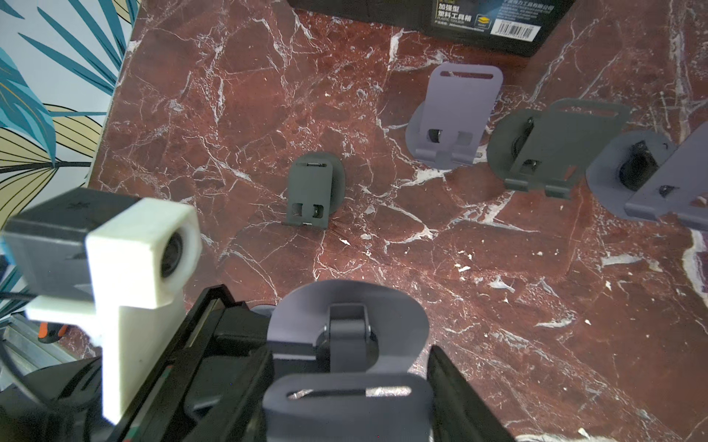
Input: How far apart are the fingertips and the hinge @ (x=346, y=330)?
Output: approximately 1.5 cm
